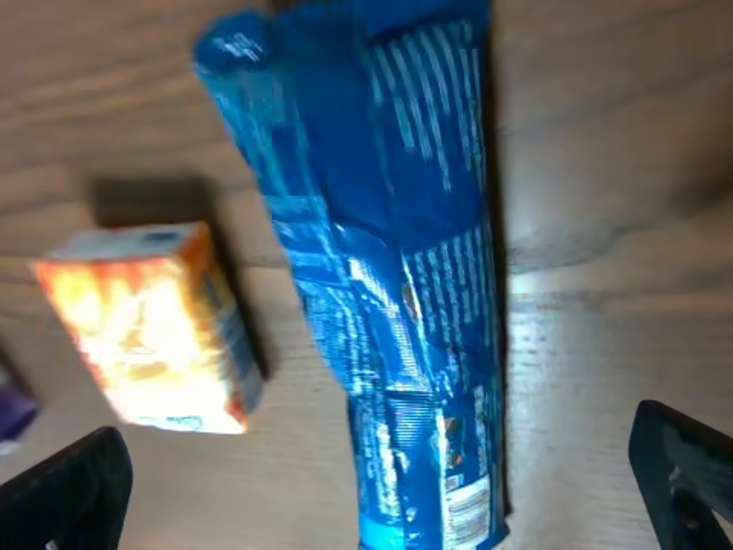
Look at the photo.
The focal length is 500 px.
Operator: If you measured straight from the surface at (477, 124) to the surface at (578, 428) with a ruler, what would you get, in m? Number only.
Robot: 0.107
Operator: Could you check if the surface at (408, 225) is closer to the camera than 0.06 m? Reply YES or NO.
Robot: NO
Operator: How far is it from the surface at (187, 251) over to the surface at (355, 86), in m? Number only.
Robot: 0.078
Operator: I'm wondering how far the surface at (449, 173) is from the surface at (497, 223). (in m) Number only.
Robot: 0.032
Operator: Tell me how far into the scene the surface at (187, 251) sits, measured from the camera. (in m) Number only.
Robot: 0.147
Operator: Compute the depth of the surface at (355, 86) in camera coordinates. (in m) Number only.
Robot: 0.095
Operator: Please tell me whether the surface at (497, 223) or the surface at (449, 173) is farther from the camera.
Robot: surface at (497, 223)
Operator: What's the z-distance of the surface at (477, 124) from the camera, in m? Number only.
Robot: 0.105
